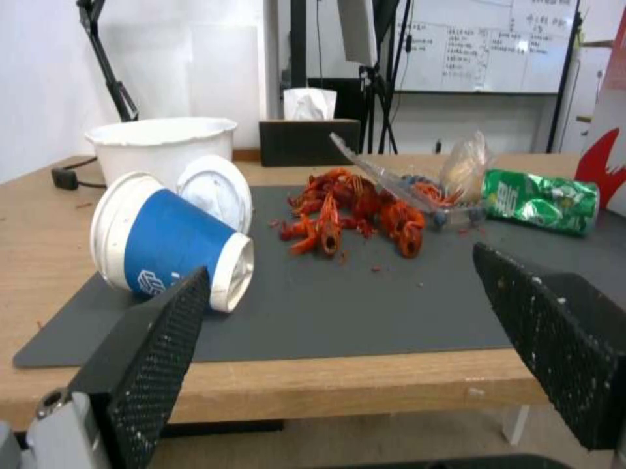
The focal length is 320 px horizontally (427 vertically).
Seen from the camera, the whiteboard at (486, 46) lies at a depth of 243cm.
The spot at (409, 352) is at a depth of 25cm.
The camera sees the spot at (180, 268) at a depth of 27cm.
